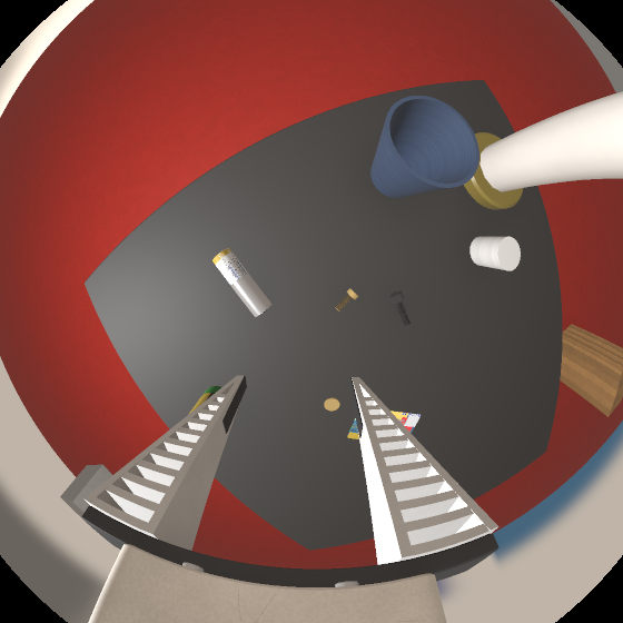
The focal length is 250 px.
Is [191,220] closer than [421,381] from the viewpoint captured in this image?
Yes

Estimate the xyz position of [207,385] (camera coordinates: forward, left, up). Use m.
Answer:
(0.275, 0.128, -0.091)

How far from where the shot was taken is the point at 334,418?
28.1cm

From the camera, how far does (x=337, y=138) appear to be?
0.201 metres

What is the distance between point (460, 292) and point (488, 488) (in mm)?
480

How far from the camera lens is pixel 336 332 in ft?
0.826

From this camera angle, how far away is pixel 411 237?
0.735 ft

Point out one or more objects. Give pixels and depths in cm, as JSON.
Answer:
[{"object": "coin", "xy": [332, 404], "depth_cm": 27.3}, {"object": "cup", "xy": [424, 149], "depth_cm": 16.7}, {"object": "cylinder", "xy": [495, 251], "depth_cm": 17.9}, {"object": "battery", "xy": [241, 282], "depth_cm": 22.1}, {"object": "bolt", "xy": [347, 299], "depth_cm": 23.5}]

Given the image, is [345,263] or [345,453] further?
[345,453]

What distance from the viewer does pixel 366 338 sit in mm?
253

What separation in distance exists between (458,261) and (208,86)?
4.510 feet

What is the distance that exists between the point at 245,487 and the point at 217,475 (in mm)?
51

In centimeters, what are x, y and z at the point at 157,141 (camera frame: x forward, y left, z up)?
(85.9, 77.6, 85.4)

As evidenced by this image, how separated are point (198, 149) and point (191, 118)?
202 mm

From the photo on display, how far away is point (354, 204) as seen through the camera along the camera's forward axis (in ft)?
0.716

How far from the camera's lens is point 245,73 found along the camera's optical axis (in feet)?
2.511

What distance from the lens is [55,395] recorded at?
1.360m

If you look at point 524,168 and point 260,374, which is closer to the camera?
point 524,168
